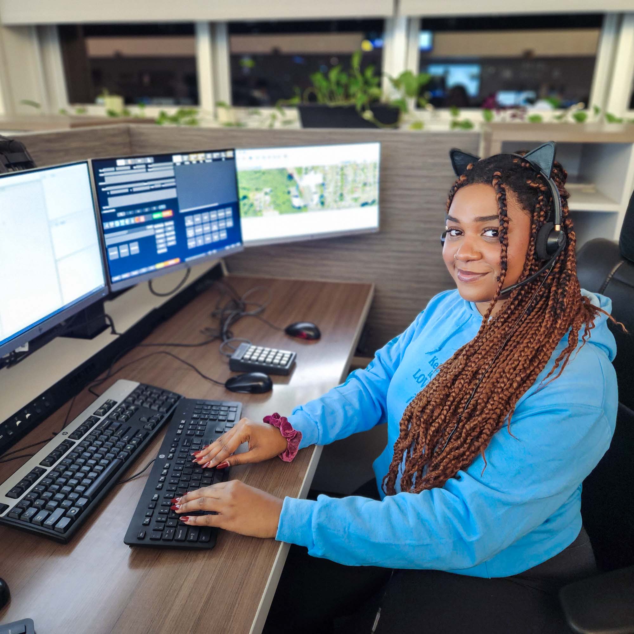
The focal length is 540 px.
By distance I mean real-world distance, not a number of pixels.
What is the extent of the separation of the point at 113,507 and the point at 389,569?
21.3 inches

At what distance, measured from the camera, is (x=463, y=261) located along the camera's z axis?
0.89 meters

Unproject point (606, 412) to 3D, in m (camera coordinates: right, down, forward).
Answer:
(0.42, 0.14, 0.80)

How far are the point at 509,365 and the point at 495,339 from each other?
0.18 feet

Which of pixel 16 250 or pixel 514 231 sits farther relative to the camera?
pixel 16 250

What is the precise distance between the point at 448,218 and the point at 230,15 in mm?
2951

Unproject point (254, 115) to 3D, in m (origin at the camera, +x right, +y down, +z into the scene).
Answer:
(-0.42, -1.36, 3.66)

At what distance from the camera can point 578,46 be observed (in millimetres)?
3221

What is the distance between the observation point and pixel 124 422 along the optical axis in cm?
102

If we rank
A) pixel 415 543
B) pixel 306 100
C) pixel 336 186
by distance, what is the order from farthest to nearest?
pixel 306 100
pixel 336 186
pixel 415 543

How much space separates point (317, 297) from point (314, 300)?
3cm

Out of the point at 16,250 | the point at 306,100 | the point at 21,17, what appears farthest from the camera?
the point at 21,17

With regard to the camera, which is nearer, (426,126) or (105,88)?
(426,126)

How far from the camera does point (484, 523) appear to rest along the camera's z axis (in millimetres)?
760

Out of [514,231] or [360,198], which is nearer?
[514,231]

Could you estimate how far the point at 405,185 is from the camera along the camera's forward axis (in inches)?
70.2

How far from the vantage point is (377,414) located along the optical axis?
117cm

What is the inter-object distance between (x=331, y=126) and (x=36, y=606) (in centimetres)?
187

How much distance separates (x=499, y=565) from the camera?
34.5 inches

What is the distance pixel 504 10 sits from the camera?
9.52 ft

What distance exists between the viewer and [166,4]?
10.9 ft

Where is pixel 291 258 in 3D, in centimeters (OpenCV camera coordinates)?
(-9, -21, 194)

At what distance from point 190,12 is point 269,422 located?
3161 millimetres
